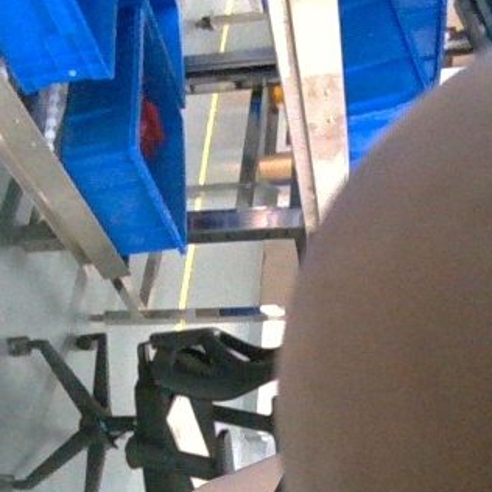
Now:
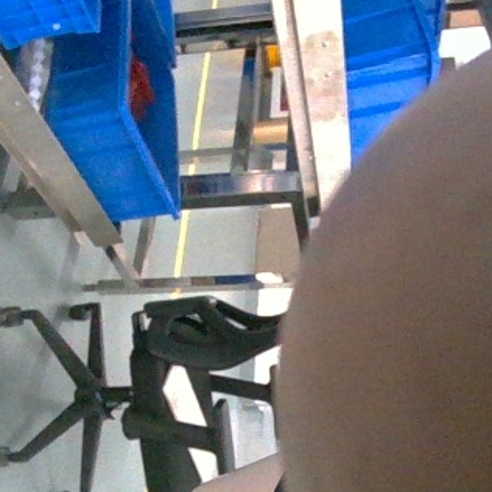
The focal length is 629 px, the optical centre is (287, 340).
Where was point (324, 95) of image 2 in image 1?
[326, 139]
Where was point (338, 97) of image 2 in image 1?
[339, 141]
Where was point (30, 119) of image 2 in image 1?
[44, 157]
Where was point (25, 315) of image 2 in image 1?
[34, 344]
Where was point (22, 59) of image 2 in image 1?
[39, 103]
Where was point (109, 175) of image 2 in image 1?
[119, 211]
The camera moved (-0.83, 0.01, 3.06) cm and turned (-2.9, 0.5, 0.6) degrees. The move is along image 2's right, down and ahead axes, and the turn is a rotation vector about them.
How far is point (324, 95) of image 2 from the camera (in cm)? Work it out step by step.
In image 1: (326, 139)
Lens distortion: small
Corrected for the turn = (326, 139) rotated by (2.9, -0.5, -0.6) degrees = (319, 103)
Shift in y = 103 - 95 = 8 px, too small to triangulate
Estimated depth ~ 99.5 cm
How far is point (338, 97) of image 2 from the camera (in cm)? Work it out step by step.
In image 1: (339, 141)
Lens distortion: small
Corrected for the turn = (339, 141) rotated by (2.9, -0.5, -0.6) degrees = (332, 105)
Shift in y = 105 - 97 = 8 px, too small to triangulate
Estimated depth ~ 100.0 cm
